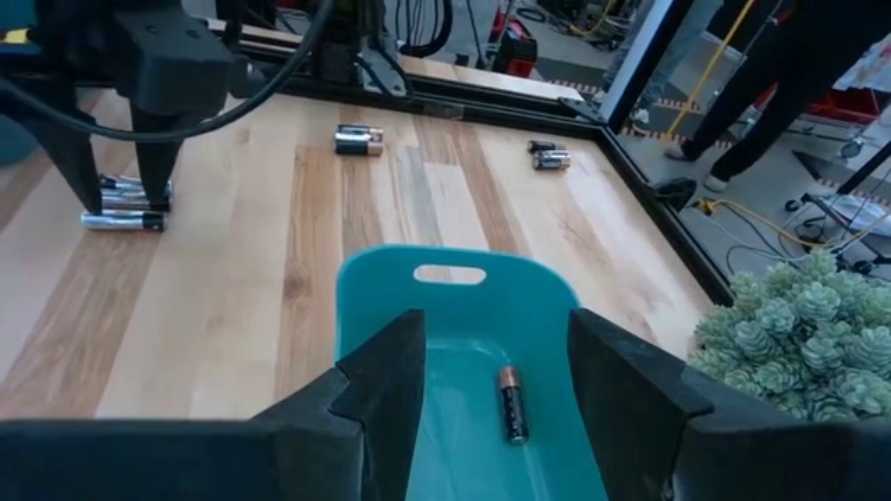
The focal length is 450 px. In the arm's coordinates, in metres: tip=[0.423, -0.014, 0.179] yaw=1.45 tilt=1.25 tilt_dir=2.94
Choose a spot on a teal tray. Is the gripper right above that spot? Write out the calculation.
Teal tray: at (365, 301)
Where the gripper would land: below the picture
Error right in the picture ≈ -0.033 m
Error up in the picture ≈ 0.121 m
Picture right, in the arm's axes = (cos(yaw), sin(yaw)) = (cos(1.45), sin(1.45)) = (0.121, 0.993)
Picture up, in the arm's axes = (-sin(yaw), cos(yaw)) = (-0.993, 0.121)
Move = error right × picture right + error up × picture up = -0.033 × (0.121, 0.993) + 0.121 × (-0.993, 0.121) = (-0.124, -0.018) m
New position = tip + move = (0.423, -0.014) + (-0.124, -0.018) = (0.299, -0.032) m
Length of the move = √((-0.124)² + (-0.018)²) = 0.125 m
Lined up (within 0.02 m)? 0.125 ≥ 0.02, so no
